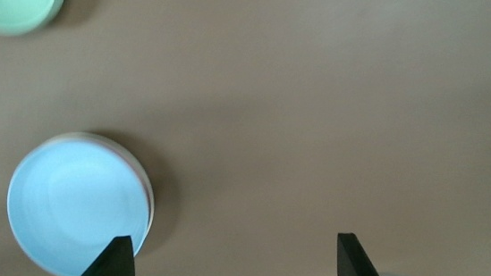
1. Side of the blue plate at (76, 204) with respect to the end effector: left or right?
Left, as far as I can tell.
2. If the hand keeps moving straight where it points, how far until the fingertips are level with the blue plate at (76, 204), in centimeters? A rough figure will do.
Roughly 31 centimeters ahead of the tips.
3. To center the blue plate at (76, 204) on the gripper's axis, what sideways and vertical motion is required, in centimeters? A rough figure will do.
Move the gripper 24 centimeters left and 10 centimeters down.
